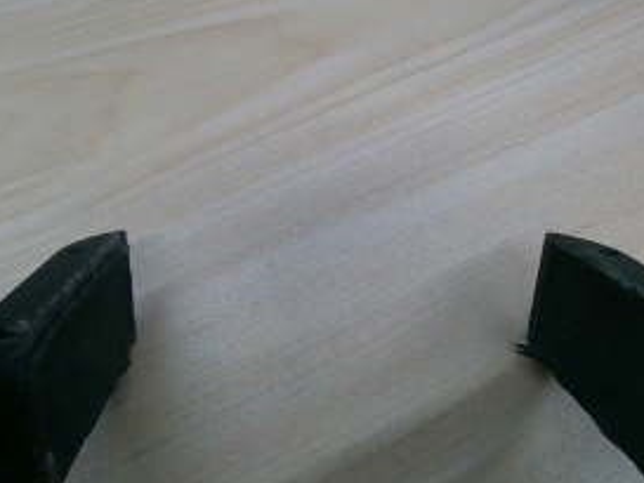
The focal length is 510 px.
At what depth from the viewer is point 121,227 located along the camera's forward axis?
120mm

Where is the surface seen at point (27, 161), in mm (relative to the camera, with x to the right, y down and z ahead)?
(-77, -21, 127)

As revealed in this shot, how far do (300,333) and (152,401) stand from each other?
0.110ft

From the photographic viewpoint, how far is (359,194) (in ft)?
0.415

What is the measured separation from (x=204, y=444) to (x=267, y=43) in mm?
109

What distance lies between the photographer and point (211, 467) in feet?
0.324

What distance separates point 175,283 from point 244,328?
19 mm

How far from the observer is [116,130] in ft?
0.434

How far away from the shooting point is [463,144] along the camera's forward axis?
0.440 feet

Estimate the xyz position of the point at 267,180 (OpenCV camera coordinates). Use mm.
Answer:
(-14, -15, 127)

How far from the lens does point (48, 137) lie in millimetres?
131

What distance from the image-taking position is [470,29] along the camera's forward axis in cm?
15.3

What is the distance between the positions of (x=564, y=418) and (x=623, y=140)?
0.254ft

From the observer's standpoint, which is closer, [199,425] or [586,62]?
[199,425]

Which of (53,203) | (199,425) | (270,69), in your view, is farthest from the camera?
(270,69)

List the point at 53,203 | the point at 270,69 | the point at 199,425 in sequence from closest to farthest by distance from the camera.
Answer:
the point at 199,425 → the point at 53,203 → the point at 270,69

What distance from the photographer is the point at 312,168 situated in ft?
0.424

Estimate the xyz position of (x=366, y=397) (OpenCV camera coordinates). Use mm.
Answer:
(9, 32, 106)

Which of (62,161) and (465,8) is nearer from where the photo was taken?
(62,161)

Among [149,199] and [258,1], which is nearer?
[149,199]

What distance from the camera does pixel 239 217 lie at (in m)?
0.122

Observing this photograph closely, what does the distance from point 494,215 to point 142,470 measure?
0.095 m

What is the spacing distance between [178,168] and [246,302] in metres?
0.041
